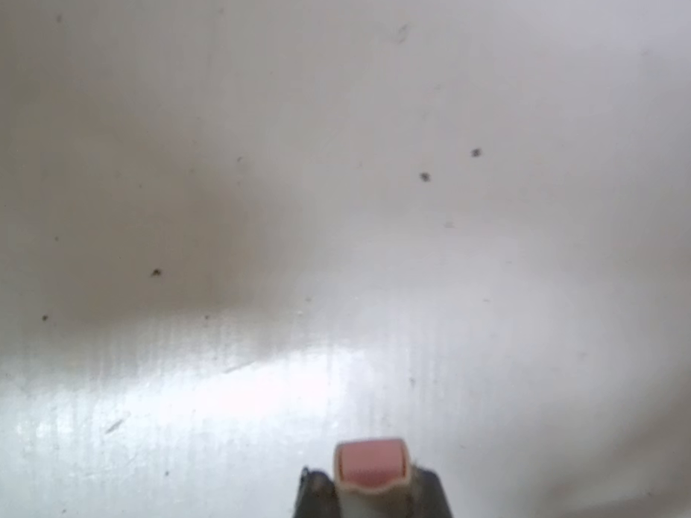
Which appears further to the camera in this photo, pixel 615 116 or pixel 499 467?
pixel 499 467

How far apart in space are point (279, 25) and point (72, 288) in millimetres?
75

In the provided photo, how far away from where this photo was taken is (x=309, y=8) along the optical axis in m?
0.119

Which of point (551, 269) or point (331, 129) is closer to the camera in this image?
point (331, 129)

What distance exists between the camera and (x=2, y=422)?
121 mm

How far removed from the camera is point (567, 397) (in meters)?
0.186

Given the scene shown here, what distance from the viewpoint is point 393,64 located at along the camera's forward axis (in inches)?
5.09

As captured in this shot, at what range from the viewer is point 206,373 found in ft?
0.444

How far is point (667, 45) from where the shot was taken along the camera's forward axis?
0.161m

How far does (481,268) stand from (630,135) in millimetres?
71

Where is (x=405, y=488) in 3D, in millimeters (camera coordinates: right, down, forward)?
(11, 36, 89)

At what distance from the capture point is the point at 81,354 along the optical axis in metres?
0.123

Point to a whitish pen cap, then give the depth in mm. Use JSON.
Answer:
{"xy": [369, 462], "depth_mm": 92}

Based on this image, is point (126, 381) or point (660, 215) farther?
point (660, 215)

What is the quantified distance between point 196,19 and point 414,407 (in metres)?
0.121

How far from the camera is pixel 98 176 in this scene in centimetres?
11.4

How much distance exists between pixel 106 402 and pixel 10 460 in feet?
0.074

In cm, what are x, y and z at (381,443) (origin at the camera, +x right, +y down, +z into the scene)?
(0.7, 3.1, 9.5)
